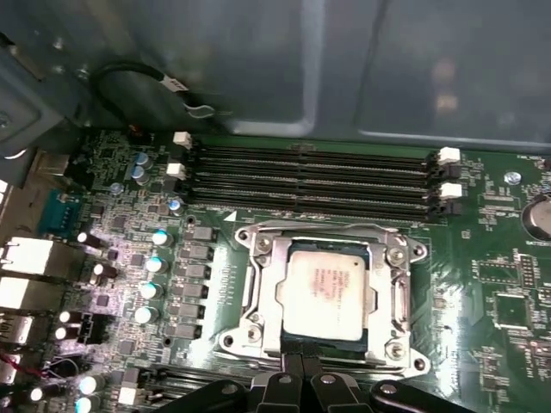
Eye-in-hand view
Input: Which of the two, the point at x=111, y=181 or the green board seen at x=509, y=284, is further from the camera?
Output: point at x=111, y=181
Input: How far is the cpu cover seen at x=399, y=288 from me, looking through this camera, in centimetres? Digits only.
Output: 17.0
Input: farther from camera: the point at x=101, y=122 than the point at x=454, y=274? Write 1 for yes and 0 for no.
Output: 1
Input: Work out how far the point at x=456, y=338 is from the camera's viewpoint. In centimetres, please. Digits only.
Output: 16.6
Input: What distance separates the point at x=102, y=355 from the camera, in centimetres? Digits only.
Output: 17.7
Input: From where this photo was taken, how far away is the point at x=186, y=287, in centimetres? Digits only.
Output: 17.8
Input: Estimate depth: the point at x=82, y=252. In centimetres, please. Digits only.
Output: 19.4
Input: dist the cpu cover seen at x=399, y=288 to the green board seen at x=509, y=284, in centimetres? Digits only.
Output: 5.8
